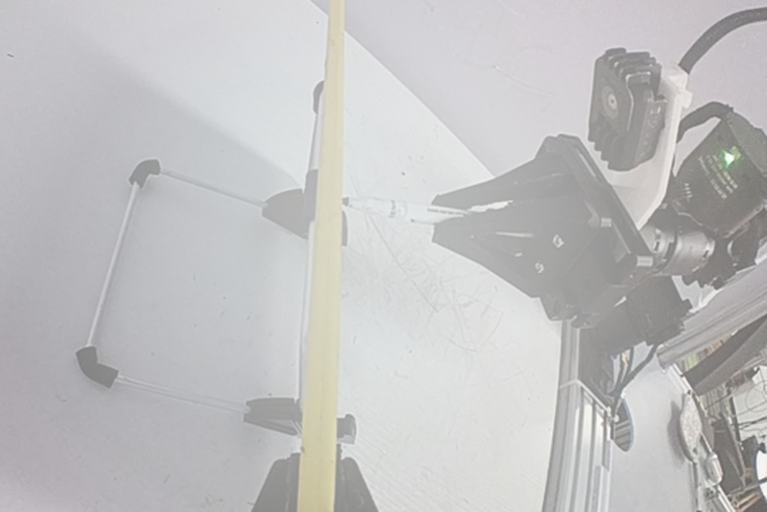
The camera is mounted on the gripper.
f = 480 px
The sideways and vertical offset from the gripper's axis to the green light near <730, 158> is 22 centimetres right and 4 centimetres up.
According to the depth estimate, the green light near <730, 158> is 19 centimetres from the camera.
